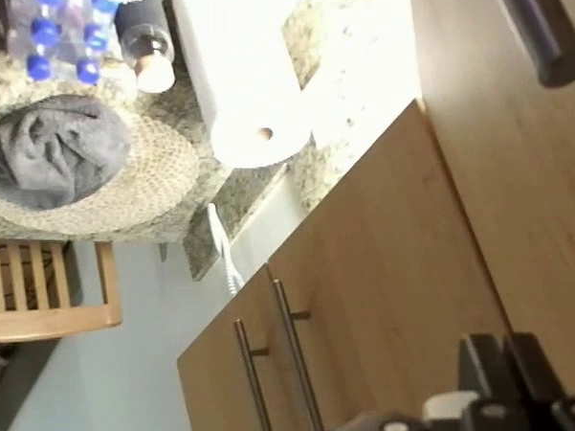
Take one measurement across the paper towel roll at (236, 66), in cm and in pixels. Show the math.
Physical size ≈ 15.1 cm
Edge pixels: (191, 80), (286, 51)
Size in the image = √((286 − 191)² + (80 − 51)²) = 99 px
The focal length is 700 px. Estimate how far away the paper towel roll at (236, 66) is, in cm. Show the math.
Distance from the camera = focal length × physical size ÷ size in the image = 700 × 15.1 ÷ 99 = 106.8 cm
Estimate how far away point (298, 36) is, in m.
1.188
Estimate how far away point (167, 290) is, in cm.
172.1
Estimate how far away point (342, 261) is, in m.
0.654
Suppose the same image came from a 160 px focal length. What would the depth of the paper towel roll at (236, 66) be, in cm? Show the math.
Distance from the camera = focal length × physical size ÷ size in the image = 160 × 15.1 ÷ 99 = 24.4 cm
